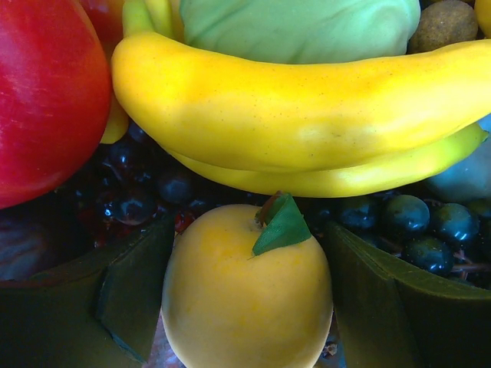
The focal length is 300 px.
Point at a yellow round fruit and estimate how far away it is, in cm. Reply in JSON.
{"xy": [241, 310], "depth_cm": 10.2}
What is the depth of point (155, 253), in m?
0.117
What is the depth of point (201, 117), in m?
0.088
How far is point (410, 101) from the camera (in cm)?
8.6
